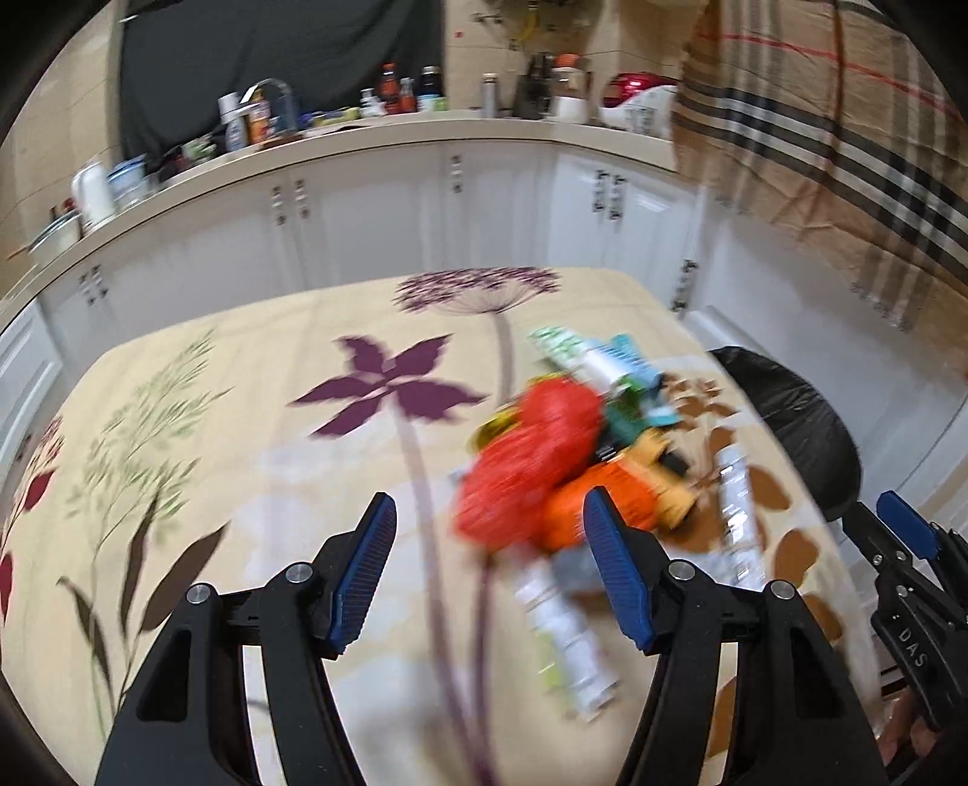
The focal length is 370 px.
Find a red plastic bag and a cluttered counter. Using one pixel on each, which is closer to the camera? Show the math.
Red plastic bag: pixel (533, 460), depth ≈ 15.4 cm
Cluttered counter: pixel (339, 121), depth ≈ 105.5 cm
Depths: 15.4 < 105.5
Closer to the camera: red plastic bag
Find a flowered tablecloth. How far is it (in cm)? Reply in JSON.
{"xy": [255, 387], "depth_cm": 25.5}
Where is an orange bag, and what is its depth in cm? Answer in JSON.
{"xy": [572, 520], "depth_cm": 15.1}
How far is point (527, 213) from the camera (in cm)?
106.6
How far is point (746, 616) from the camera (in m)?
0.060
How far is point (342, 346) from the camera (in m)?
0.291
